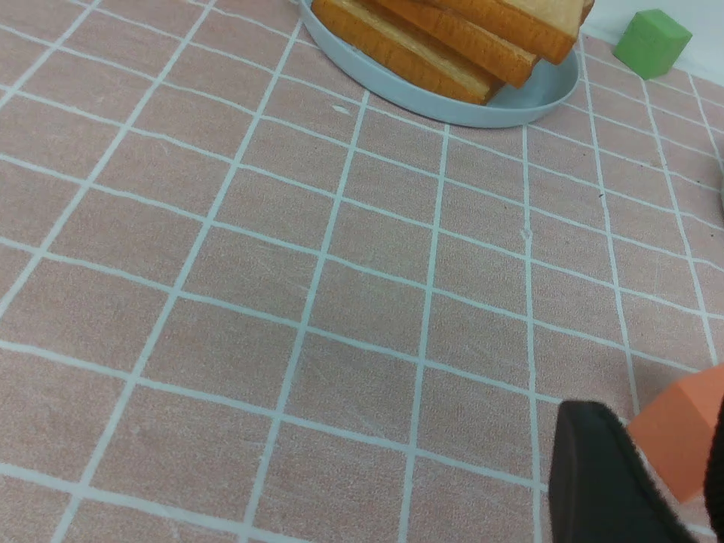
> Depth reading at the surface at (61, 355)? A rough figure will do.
9 in
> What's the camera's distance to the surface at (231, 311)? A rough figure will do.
10 in
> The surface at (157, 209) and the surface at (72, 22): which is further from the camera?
the surface at (72, 22)
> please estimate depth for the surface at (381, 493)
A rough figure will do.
9 in
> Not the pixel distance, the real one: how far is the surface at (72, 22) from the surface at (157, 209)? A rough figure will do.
6 in
